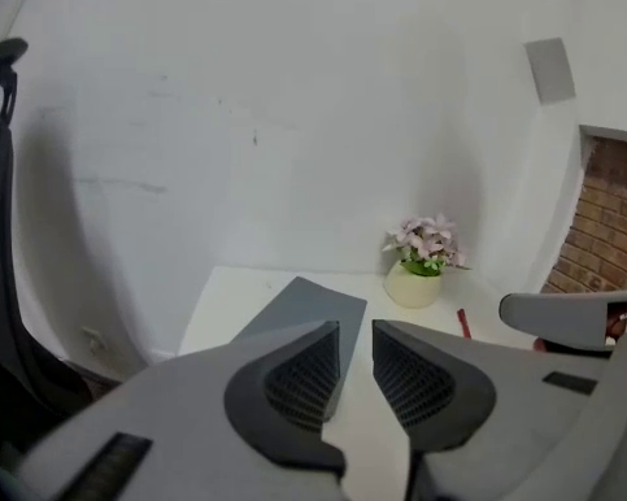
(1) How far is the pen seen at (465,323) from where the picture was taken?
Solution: Around 0.346 m.
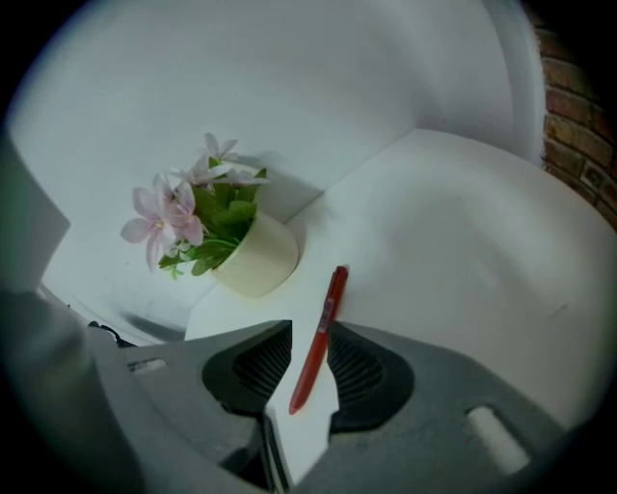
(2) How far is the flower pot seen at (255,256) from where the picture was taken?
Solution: Around 0.177 m.
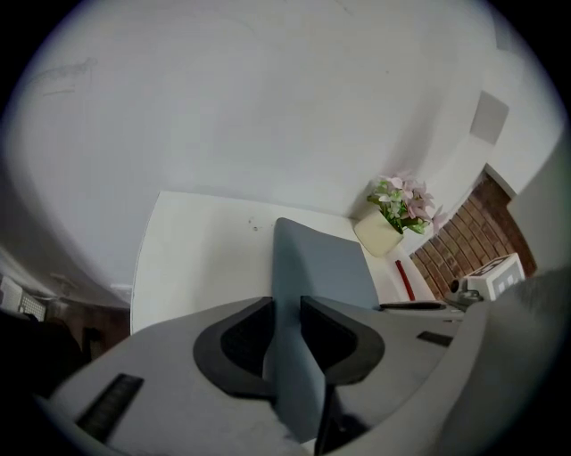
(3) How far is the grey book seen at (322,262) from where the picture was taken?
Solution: Around 0.152 m.
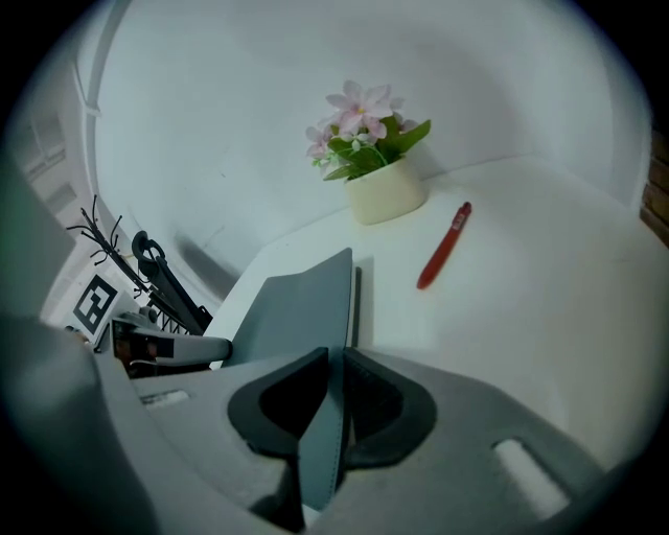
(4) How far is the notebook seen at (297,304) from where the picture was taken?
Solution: Around 0.160 m.
